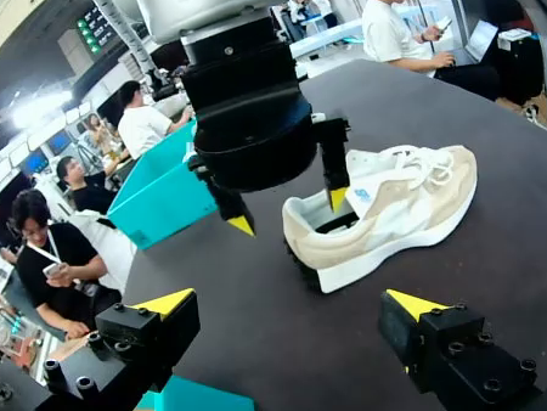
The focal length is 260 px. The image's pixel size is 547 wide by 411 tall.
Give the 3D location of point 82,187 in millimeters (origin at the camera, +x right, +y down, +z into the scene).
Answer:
(-1547, -125, 1649)

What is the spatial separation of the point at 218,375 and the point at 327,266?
209 millimetres

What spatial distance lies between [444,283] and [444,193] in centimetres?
10.7

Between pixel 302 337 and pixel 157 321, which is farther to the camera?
pixel 302 337

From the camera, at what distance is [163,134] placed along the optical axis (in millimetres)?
1617

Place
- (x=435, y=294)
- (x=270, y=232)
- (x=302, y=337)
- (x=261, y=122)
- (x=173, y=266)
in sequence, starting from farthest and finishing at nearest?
(x=173, y=266) > (x=270, y=232) > (x=302, y=337) > (x=435, y=294) > (x=261, y=122)

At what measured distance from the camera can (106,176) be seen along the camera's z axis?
207.5 cm

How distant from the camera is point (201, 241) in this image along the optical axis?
0.524 m

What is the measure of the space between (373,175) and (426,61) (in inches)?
45.58

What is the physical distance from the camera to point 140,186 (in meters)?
0.728

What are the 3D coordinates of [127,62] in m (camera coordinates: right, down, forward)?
(-3.656, -3.420, 4.832)

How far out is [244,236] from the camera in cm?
47.0

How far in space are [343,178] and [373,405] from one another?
23.3 centimetres

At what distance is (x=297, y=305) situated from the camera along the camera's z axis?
0.319 metres

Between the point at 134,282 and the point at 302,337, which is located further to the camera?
the point at 134,282

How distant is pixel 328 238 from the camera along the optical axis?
263 mm

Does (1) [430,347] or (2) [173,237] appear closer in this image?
(1) [430,347]

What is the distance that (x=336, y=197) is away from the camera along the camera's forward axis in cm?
24.6

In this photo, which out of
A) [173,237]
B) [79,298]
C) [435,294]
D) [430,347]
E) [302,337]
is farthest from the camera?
[79,298]

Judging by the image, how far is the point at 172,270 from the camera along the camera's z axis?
49.9cm

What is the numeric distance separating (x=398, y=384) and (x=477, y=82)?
1361 millimetres

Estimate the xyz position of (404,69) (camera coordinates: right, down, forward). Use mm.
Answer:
(433, -455, 695)

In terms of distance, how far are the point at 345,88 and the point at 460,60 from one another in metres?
0.865
